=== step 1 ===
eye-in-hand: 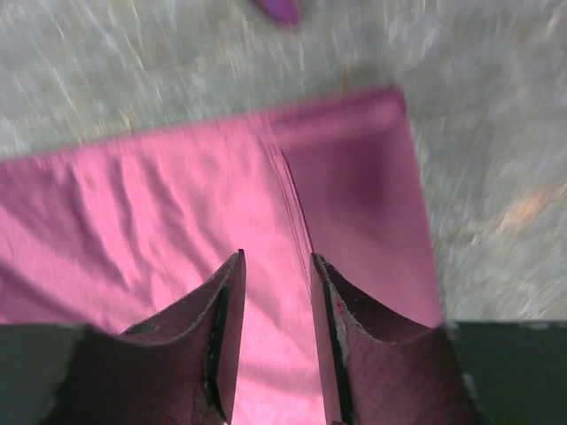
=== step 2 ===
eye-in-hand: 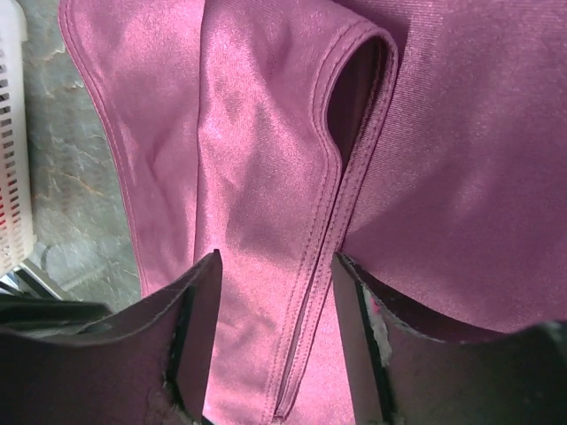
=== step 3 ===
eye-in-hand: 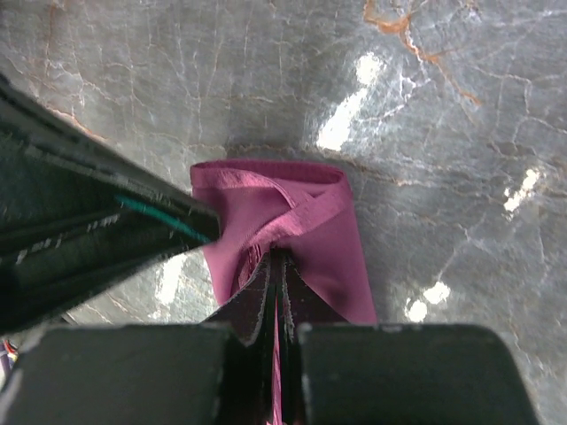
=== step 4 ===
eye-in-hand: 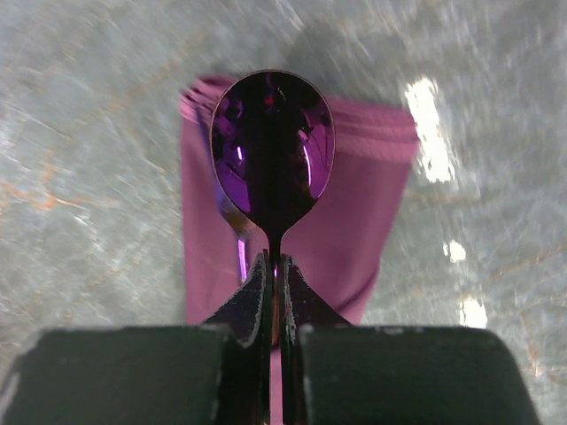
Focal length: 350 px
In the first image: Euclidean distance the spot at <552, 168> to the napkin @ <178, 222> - 18.0 centimetres
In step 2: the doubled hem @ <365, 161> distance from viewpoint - 12.2 centimetres
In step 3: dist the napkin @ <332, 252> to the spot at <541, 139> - 7.7 centimetres
